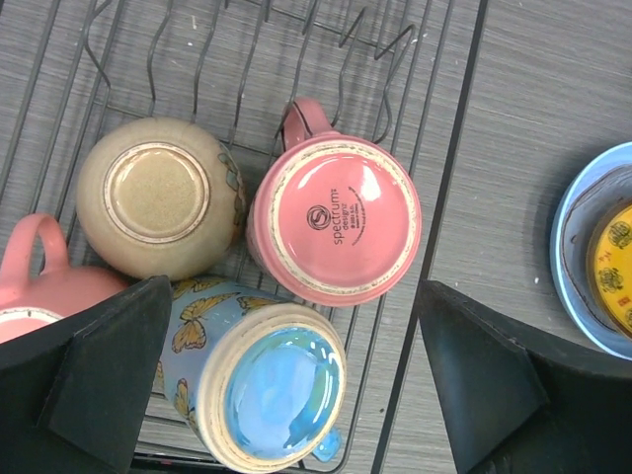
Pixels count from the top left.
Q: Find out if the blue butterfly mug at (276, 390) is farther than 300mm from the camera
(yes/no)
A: No
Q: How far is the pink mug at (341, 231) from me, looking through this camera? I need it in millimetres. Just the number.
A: 212
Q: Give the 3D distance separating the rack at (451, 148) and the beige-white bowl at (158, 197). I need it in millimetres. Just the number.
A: 256
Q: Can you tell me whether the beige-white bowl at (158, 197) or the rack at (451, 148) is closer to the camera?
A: beige-white bowl
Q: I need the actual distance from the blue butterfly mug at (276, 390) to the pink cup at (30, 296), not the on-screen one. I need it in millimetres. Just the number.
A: 124
